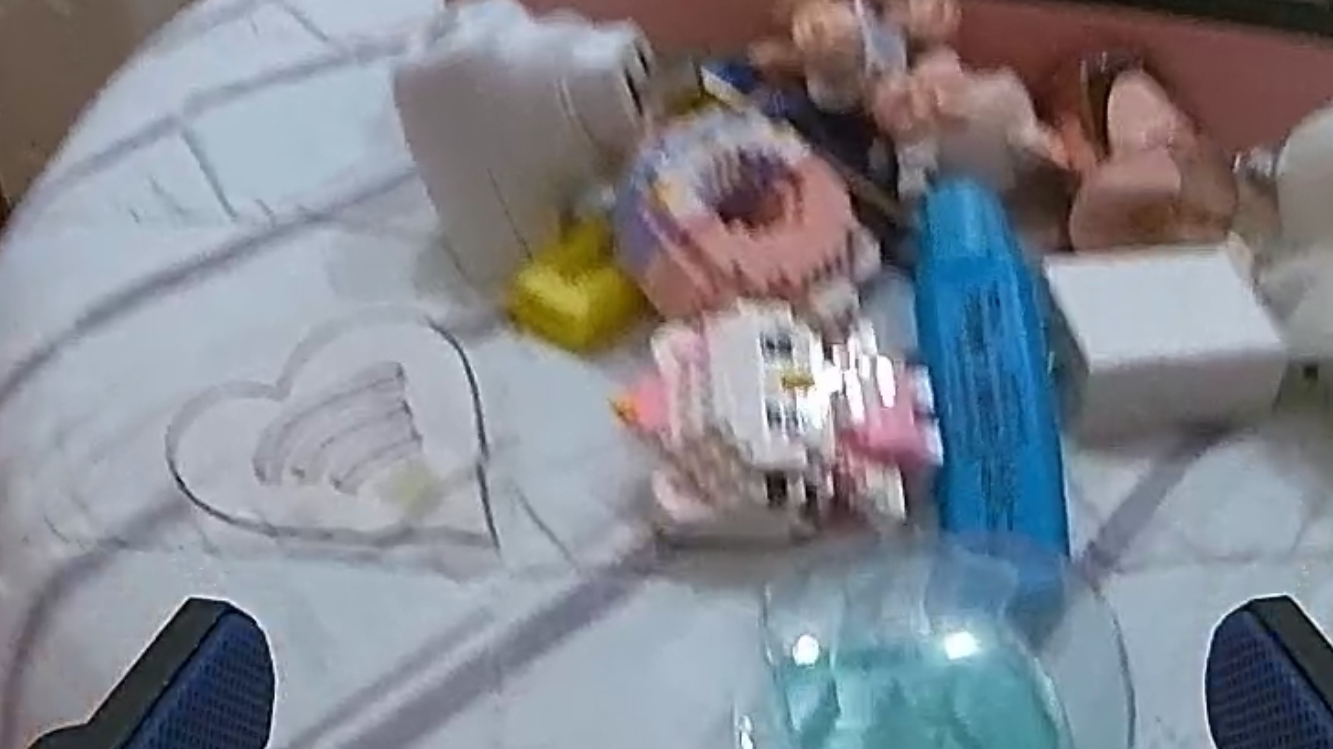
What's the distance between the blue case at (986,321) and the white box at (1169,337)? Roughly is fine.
about 0.04 meters
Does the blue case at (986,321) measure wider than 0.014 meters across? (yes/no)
yes
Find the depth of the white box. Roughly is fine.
about 0.23 meters
